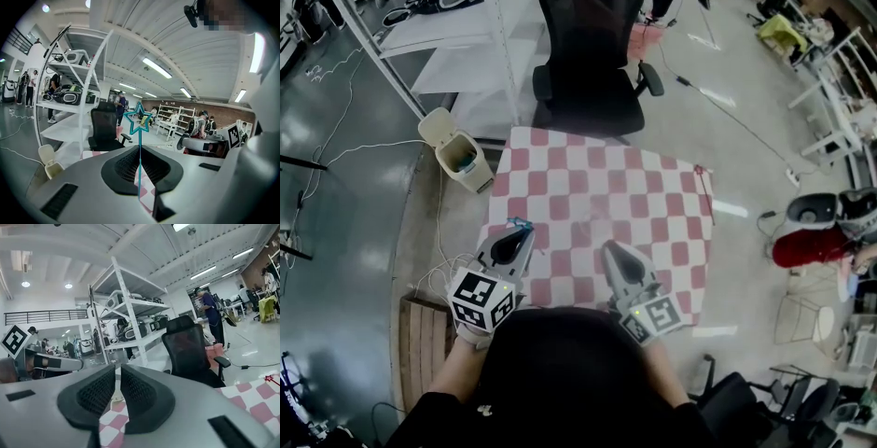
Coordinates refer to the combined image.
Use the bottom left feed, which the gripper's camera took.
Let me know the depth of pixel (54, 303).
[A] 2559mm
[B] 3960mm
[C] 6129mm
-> B
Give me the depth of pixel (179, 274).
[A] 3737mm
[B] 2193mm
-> A
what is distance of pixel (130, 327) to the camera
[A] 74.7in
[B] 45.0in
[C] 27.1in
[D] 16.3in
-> B
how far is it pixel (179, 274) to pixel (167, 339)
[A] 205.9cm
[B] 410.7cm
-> B
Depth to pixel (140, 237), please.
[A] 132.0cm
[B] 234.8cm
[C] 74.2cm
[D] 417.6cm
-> A
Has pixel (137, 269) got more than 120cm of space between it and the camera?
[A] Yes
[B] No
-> A
